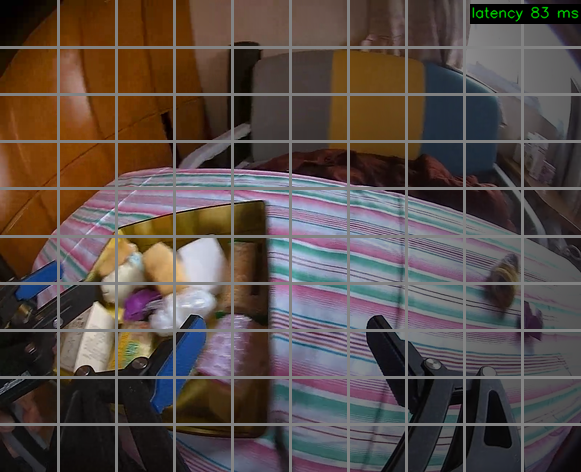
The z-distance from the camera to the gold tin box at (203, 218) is 0.31 metres.
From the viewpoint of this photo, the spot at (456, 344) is 0.18 metres away.
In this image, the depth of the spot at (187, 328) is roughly 0.09 metres.
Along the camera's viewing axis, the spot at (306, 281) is 0.27 metres out.
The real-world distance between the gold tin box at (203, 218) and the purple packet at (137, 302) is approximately 0.16 metres.
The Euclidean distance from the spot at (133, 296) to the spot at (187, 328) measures 0.18 metres.
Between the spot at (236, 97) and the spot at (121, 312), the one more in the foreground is the spot at (121, 312).
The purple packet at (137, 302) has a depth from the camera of 0.21 metres.
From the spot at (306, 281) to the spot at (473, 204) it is 0.45 metres.
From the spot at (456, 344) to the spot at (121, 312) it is 0.41 metres.
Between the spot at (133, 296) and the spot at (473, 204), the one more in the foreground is the spot at (133, 296).
